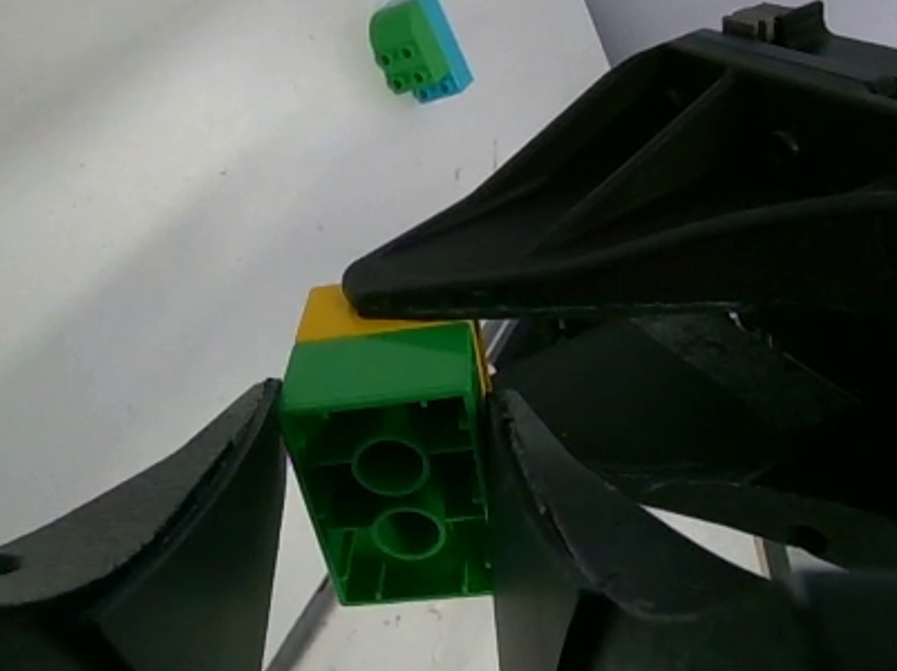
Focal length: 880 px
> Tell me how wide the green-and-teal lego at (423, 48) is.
Somewhere near 51 mm.
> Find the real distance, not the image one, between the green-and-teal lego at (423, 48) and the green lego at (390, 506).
Straight line: 404 mm.
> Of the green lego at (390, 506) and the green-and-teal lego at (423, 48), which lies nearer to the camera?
the green lego
